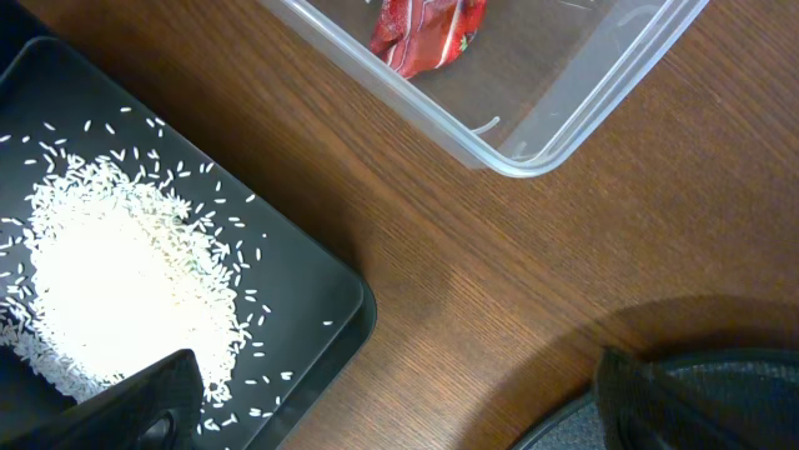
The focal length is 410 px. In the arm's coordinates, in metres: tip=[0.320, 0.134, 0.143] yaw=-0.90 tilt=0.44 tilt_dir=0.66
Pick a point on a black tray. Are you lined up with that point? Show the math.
Black tray: at (56, 91)
Where the gripper would land: (398, 277)
Offset right in the image ≈ -0.202 m
Offset up in the image ≈ 0.108 m
Image right, in the arm's axes = (cos(yaw), sin(yaw)) = (cos(-0.90), sin(-0.90)) = (0.622, -0.783)
Image up, in the arm's axes = (-sin(yaw), cos(yaw)) = (0.783, 0.622)
Move = offset right × image right + offset up × image up = -0.202 × (0.622, -0.783) + 0.108 × (0.783, 0.622) = (-0.041, 0.225) m
New position = tip + move = (0.320, 0.134) + (-0.041, 0.225) = (0.279, 0.359) m
Length of the move = √((-0.041)² + 0.225²) = 0.229 m
Lined up (within 0.02 m)? 0.229 ≥ 0.02, so no
